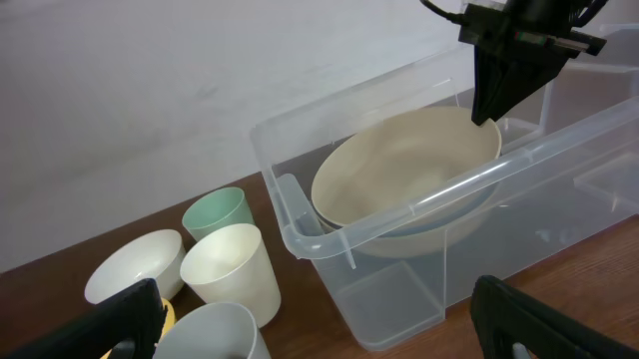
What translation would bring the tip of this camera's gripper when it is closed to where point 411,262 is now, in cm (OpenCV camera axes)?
(6.3, 2.3, 12.7)

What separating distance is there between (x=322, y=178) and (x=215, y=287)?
0.182 meters

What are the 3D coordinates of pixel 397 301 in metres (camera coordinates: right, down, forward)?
(0.057, 0.090, 0.239)

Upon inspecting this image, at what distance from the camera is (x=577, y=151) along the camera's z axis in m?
0.221

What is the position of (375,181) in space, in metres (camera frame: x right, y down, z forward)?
(0.071, 0.002, 0.420)

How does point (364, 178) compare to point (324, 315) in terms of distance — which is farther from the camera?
point (364, 178)

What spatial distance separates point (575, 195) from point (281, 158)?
30.2 centimetres

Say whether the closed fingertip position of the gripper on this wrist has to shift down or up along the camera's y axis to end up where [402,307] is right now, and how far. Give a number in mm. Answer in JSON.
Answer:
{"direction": "down", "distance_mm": 63}

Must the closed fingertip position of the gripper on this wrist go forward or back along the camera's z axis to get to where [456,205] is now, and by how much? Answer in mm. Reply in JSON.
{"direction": "forward", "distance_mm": 109}

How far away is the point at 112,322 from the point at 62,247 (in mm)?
689

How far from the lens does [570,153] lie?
220 millimetres

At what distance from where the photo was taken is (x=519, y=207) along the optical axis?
0.762 feet

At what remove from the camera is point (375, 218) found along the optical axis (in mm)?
186

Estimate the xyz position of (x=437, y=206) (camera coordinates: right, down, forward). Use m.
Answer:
(0.066, 0.015, 0.181)

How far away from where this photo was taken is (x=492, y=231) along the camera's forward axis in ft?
0.774

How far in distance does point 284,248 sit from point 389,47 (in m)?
0.420

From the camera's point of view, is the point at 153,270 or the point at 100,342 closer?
the point at 100,342

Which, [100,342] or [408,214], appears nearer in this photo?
[100,342]

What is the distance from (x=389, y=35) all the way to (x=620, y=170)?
43.7cm

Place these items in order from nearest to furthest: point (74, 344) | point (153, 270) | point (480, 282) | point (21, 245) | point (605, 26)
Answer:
1. point (74, 344)
2. point (480, 282)
3. point (605, 26)
4. point (153, 270)
5. point (21, 245)

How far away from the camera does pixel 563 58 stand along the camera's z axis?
0.865 ft

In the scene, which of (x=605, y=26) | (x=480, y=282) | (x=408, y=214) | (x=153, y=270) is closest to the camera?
(x=480, y=282)

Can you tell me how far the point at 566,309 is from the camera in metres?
0.244

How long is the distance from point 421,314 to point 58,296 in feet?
1.687

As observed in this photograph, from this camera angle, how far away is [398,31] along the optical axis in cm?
58.9

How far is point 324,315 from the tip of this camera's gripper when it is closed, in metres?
0.228

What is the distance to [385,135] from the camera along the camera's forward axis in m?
0.432
